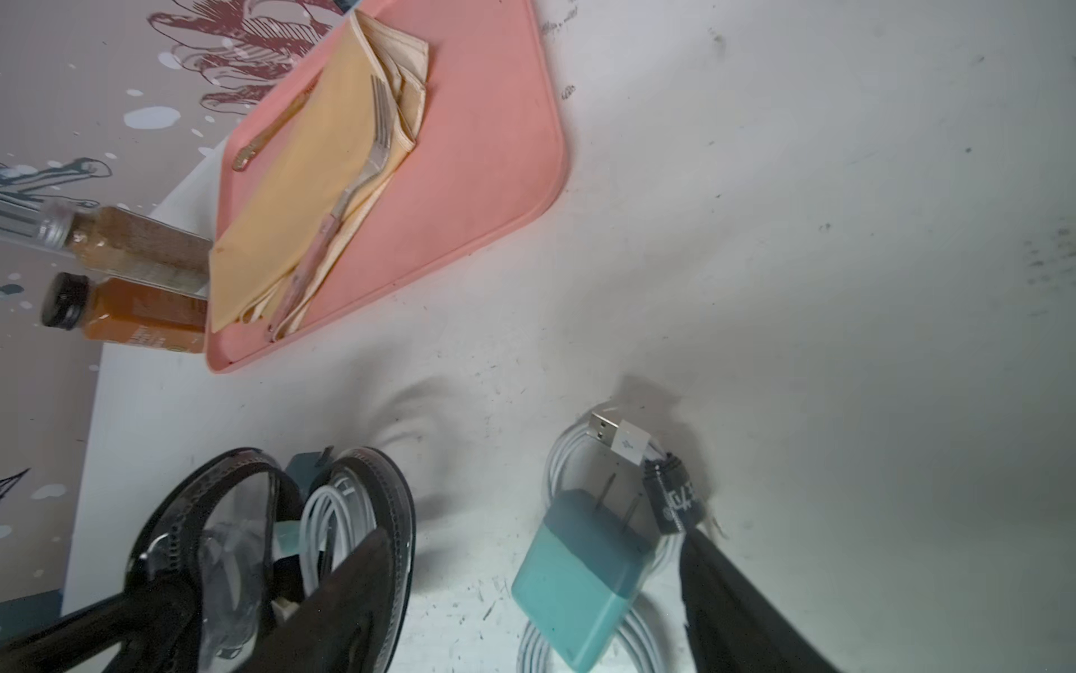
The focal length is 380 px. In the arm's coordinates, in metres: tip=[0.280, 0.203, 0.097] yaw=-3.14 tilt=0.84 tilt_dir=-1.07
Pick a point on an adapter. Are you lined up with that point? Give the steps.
Adapter: pixel (582, 572)
Spot straight below the gripper: (628, 498)
Offset right in the picture ≈ -0.010 m
Offset up in the picture ≈ -0.021 m
Picture right, in the arm's axes = (cos(yaw), sin(yaw)) = (cos(-3.14), sin(-3.14)) = (-1.000, -0.002)
Picture up, in the arm's axes = (-sin(yaw), cos(yaw)) = (0.002, -1.000)
Move = offset right × picture right + offset up × picture up = -0.010 × (-1.000, -0.002) + (-0.021) × (0.002, -1.000) = (0.010, 0.021) m
Goal = tip + move = (0.280, 0.203) + (0.010, 0.021) = (0.290, 0.224) m
Distance to move = √(0.010² + 0.021²) = 0.023 m
Lined up (within 0.02 m)? 0.023 ≥ 0.02, so no
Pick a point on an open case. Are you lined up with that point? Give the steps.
Open case: pixel (378, 483)
Spot straight below the gripper: (628, 498)
Offset right in the picture ≈ -0.099 m
Offset up in the picture ≈ 0.005 m
Picture right, in the arm's axes = (cos(yaw), sin(yaw)) = (cos(-3.14), sin(-3.14)) = (-1.000, -0.002)
Picture up, in the arm's axes = (-sin(yaw), cos(yaw)) = (0.002, -1.000)
Move = offset right × picture right + offset up × picture up = -0.099 × (-1.000, -0.002) + 0.005 × (0.002, -1.000) = (0.099, -0.005) m
Goal = tip + move = (0.280, 0.203) + (0.099, -0.005) = (0.379, 0.198) m
Distance to move = √(0.099² + (-0.005)²) = 0.099 m
Lined up (within 0.02 m)? 0.099 ≥ 0.02, so no
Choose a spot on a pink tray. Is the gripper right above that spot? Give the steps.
Pink tray: pixel (524, 174)
Spot straight below the gripper: (628, 498)
Offset right in the picture ≈ -0.053 m
Offset up in the picture ≈ 0.168 m
Picture right, in the arm's axes = (cos(yaw), sin(yaw)) = (cos(-3.14), sin(-3.14)) = (-1.000, -0.002)
Picture up, in the arm's axes = (-sin(yaw), cos(yaw)) = (0.002, -1.000)
Move = offset right × picture right + offset up × picture up = -0.053 × (-1.000, -0.002) + 0.168 × (0.002, -1.000) = (0.053, -0.168) m
Goal = tip + move = (0.280, 0.203) + (0.053, -0.168) = (0.333, 0.035) m
Distance to move = √(0.053² + (-0.168)²) = 0.176 m
Lined up (within 0.02 m)? 0.176 ≥ 0.02, so no
